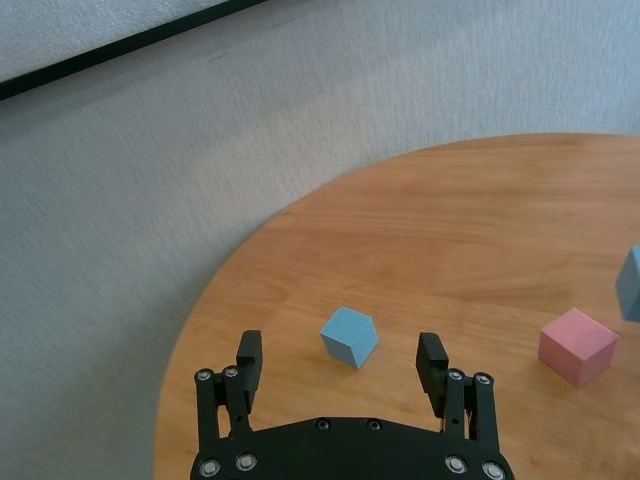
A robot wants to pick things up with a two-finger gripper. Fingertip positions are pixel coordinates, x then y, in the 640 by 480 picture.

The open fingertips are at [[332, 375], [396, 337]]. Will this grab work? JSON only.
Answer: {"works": true}

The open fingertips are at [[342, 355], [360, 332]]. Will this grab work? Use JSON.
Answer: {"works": false, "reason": "too_narrow"}

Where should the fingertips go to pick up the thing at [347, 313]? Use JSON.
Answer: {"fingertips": [[316, 328], [396, 358]]}

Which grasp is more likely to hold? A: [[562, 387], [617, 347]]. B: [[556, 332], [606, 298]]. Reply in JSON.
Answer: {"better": "A", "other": "finger_hits_object"}

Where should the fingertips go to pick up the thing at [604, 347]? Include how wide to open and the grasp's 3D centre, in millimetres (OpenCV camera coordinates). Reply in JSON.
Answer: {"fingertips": [[551, 313], [583, 406]], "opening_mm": 73, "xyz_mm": [167, 74, 260]}

